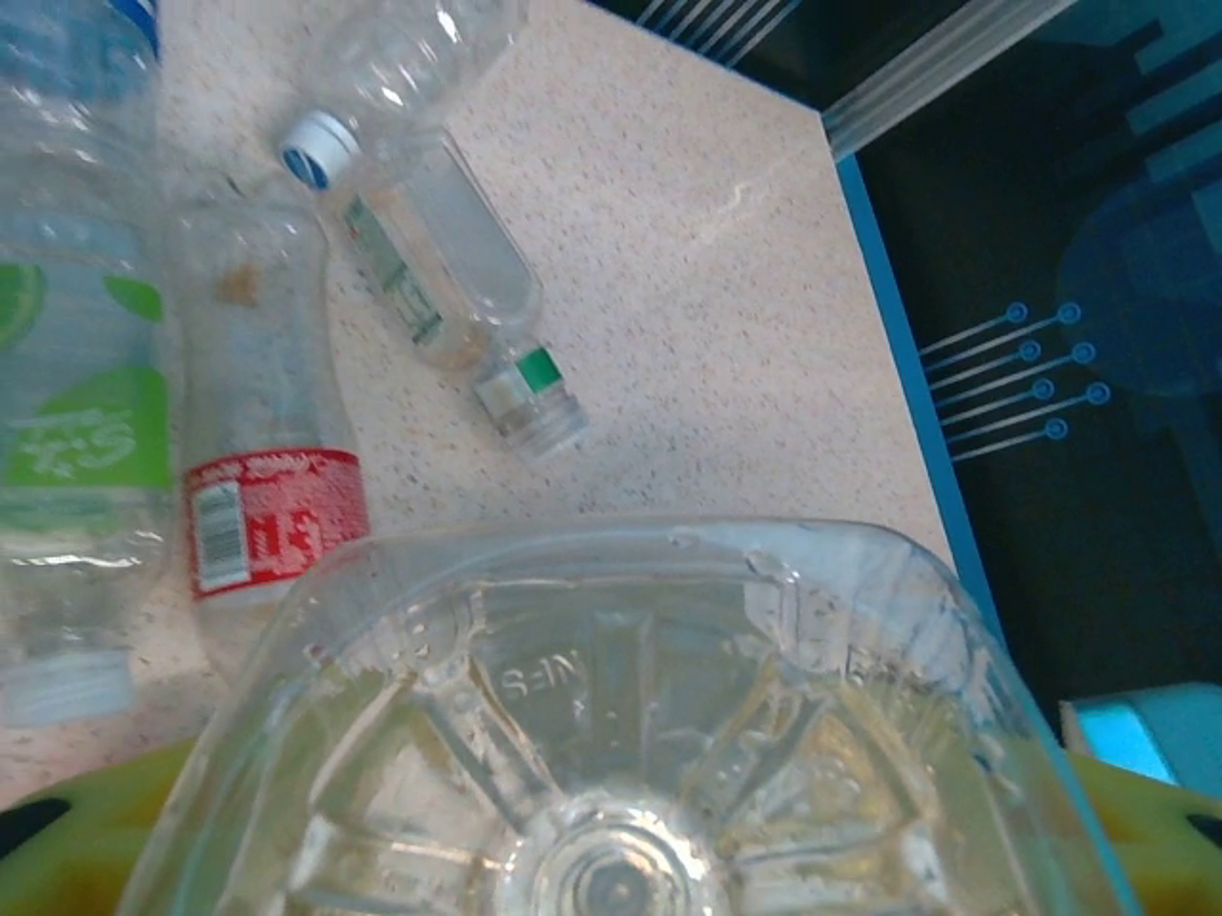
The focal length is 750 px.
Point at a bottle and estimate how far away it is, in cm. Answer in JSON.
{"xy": [86, 514], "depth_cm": 21.9}
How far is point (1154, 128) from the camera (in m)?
0.584
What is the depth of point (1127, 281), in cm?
60.1
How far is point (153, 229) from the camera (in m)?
0.266
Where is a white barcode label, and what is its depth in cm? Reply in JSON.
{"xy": [222, 562], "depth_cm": 24.2}
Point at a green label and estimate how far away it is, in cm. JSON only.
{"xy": [100, 434], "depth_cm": 22.4}
